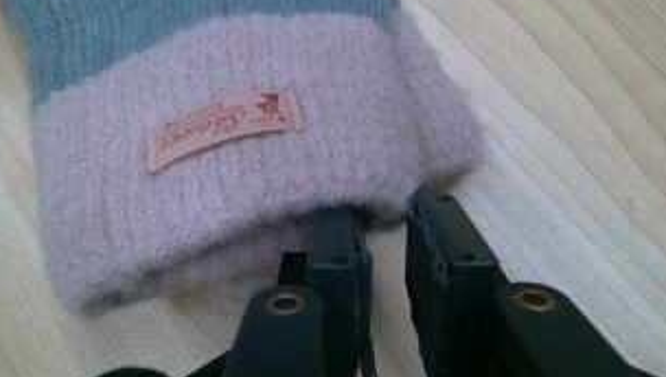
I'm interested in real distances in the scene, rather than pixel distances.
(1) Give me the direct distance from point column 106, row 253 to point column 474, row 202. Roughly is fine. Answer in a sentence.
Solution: The estimated distance from point column 474, row 202 to point column 106, row 253 is 9 centimetres.
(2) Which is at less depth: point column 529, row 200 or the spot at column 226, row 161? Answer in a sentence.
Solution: Comparing how far point column 529, row 200 and the spot at column 226, row 161 are from the camera, the nearer is the spot at column 226, row 161.
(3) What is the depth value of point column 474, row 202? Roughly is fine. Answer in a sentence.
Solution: Seen from the camera, point column 474, row 202 lies at a depth of 13 centimetres.
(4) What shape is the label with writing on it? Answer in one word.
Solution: Rectangular
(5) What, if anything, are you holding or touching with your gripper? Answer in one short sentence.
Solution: My jaws are apart and not clearly gripping anything, but their tips are right at the edge of a pink knitted item.
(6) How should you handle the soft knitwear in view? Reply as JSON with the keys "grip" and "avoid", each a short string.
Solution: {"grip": "pinch a fold of the fabric gently but firmly", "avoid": "snagging the yarn or pulling on the sewn label"}
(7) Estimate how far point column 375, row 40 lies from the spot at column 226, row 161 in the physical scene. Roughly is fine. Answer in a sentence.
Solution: The actual distance between the spot at column 226, row 161 and point column 375, row 40 is close to 5 centimetres.
